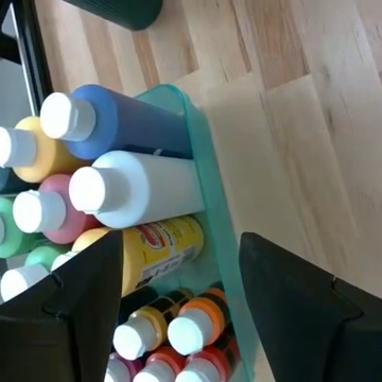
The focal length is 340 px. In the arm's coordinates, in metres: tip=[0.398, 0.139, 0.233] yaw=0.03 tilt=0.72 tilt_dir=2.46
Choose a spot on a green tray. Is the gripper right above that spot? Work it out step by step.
Green tray: at (206, 170)
Where the gripper would land: (308, 236)
Offset right in the picture ≈ -0.068 m
Offset up in the picture ≈ 0.055 m
Picture right, in the arm's axes = (cos(yaw), sin(yaw)) = (cos(0.03), sin(0.03)) = (1.000, 0.030)
Picture up, in the arm's axes = (-sin(yaw), cos(yaw)) = (-0.030, 1.000)
Move = offset right × picture right + offset up × picture up = -0.068 × (1.000, 0.030) + 0.055 × (-0.030, 1.000) = (-0.070, 0.053) m
New position = tip + move = (0.398, 0.139) + (-0.070, 0.053) = (0.328, 0.192) m
Length of the move = √((-0.070)² + 0.053²) = 0.088 m
Lined up (within 0.02 m)? 0.088 ≥ 0.02, so no
